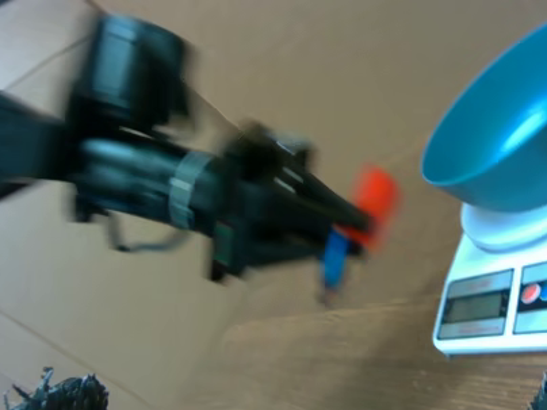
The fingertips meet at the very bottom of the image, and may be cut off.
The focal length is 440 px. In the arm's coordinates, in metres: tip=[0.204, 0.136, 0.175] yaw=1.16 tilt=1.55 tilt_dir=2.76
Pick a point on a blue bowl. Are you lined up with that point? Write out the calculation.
Blue bowl: pixel (516, 115)
Spot straight below the gripper: below the picture
Offset right in the picture ≈ 0.116 m
Offset up in the picture ≈ 0.335 m
Picture right, in the arm's axes = (cos(yaw), sin(yaw)) = (cos(1.16), sin(1.16)) = (0.399, 0.917)
Picture up, in the arm's axes = (-sin(yaw), cos(yaw)) = (-0.917, 0.399)
Move = offset right × picture right + offset up × picture up = 0.116 × (0.399, 0.917) + 0.335 × (-0.917, 0.399) = (-0.261, 0.240) m
New position = tip + move = (0.204, 0.136) + (-0.261, 0.240) = (-0.057, 0.376) m
Length of the move = √((-0.261)² + 0.240²) = 0.355 m
Lined up (within 0.02 m)? 0.355 ≥ 0.02, so no
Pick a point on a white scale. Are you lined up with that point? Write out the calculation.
White scale: pixel (539, 295)
Spot straight below the gripper: below the picture
Offset right in the picture ≈ 0.030 m
Offset up in the picture ≈ 0.186 m
Picture right, in the arm's axes = (cos(yaw), sin(yaw)) = (cos(1.16), sin(1.16)) = (0.399, 0.917)
Picture up, in the arm's axes = (-sin(yaw), cos(yaw)) = (-0.917, 0.399)
Move = offset right × picture right + offset up × picture up = 0.030 × (0.399, 0.917) + 0.186 × (-0.917, 0.399) = (-0.159, 0.102) m
New position = tip + move = (0.204, 0.136) + (-0.159, 0.102) = (0.045, 0.238) m
Length of the move = √((-0.159)² + 0.102²) = 0.189 m
Lined up (within 0.02 m)? 0.189 ≥ 0.02, so no
